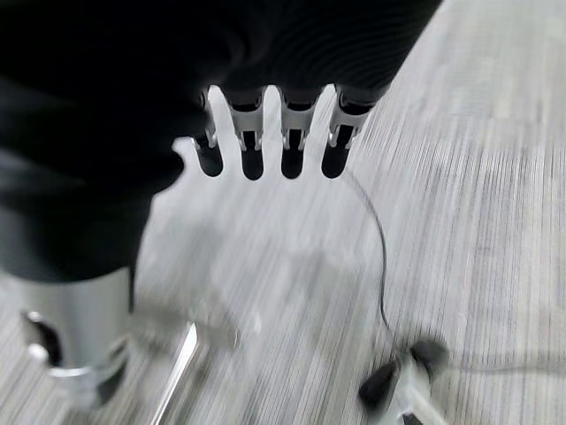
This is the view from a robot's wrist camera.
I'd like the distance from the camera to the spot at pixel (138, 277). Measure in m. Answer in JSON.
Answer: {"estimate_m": 0.559}
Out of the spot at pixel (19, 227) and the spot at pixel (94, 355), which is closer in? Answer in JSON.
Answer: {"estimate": "spot at pixel (19, 227)"}
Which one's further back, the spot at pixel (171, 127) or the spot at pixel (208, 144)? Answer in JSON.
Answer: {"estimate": "spot at pixel (208, 144)"}
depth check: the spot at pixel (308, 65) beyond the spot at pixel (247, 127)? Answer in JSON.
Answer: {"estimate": false}
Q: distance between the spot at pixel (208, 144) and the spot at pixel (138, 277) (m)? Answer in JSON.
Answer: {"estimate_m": 0.463}
